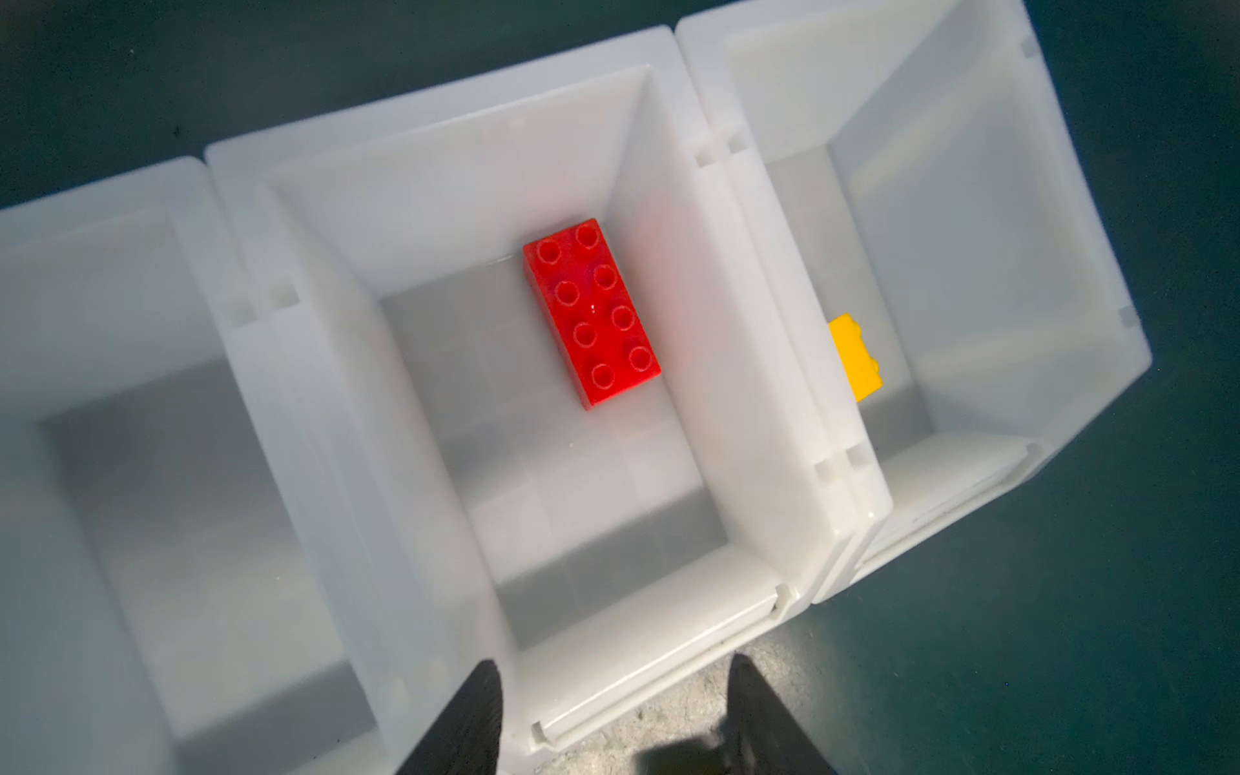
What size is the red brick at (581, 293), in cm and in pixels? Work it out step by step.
Physical span ~ 6.2 cm
Opposite edges: (555, 233), (624, 391)
Span in pixels = sqrt((624 - 555)**2 + (391 - 233)**2) = 172 px
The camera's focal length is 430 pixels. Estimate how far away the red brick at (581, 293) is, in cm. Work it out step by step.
Depth = focal length * physical span / span in pixels = 430 * 6.2 / 172 = 15.5 cm
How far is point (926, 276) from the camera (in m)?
0.19
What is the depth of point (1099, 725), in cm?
22.1
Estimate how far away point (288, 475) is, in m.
0.10
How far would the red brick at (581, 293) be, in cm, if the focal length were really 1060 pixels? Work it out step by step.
Depth = focal length * physical span / span in pixels = 1060 * 6.2 / 172 = 38.2 cm
